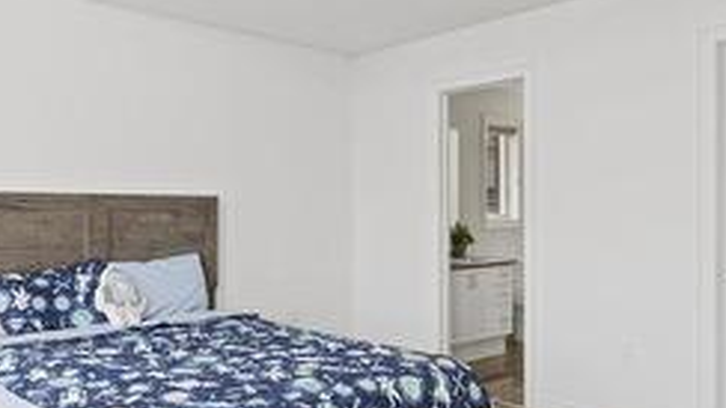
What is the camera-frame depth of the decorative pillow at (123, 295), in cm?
349.4
